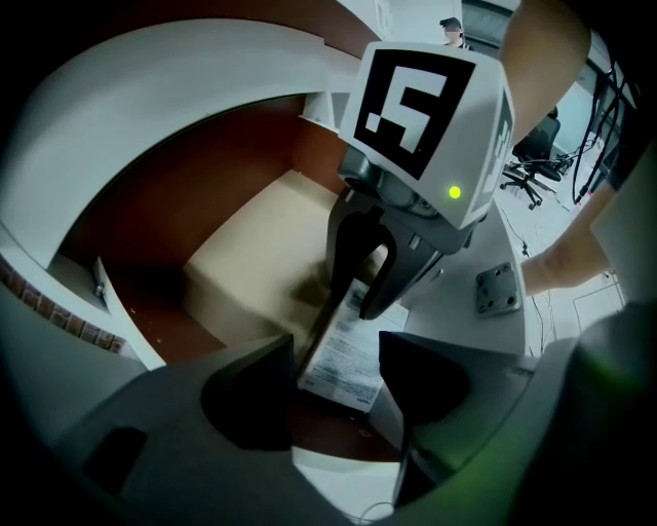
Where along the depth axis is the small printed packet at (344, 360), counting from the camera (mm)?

151 mm

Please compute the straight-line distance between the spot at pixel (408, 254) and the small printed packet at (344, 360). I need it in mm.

128 mm

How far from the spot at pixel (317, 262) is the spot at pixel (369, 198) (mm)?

111 mm

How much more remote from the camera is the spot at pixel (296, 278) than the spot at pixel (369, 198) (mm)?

62 mm

